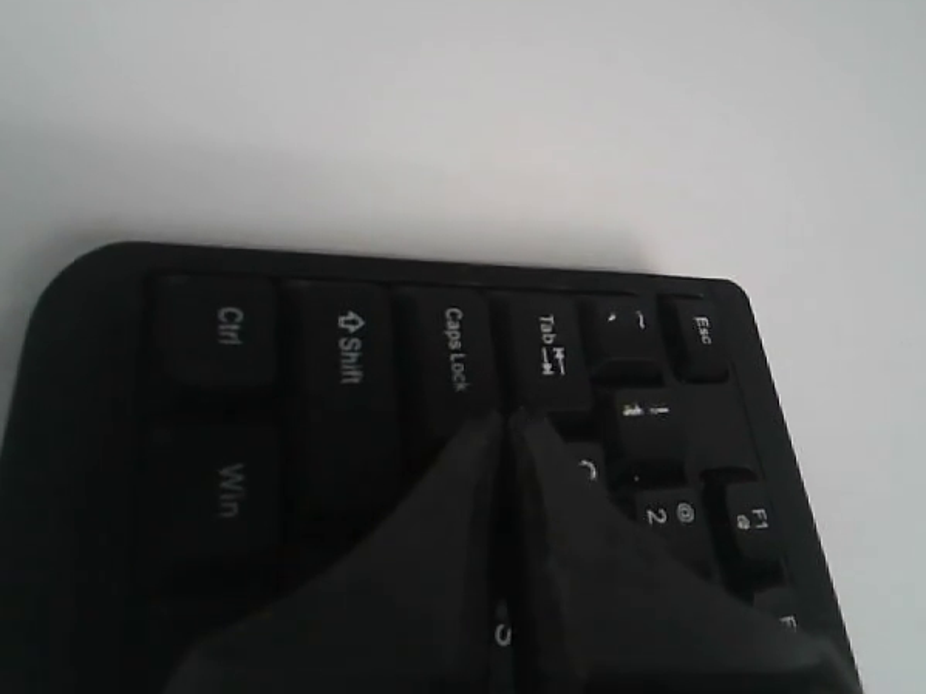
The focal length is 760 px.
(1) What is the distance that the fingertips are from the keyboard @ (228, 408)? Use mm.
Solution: Around 45 millimetres to the keyboard @ (228, 408).
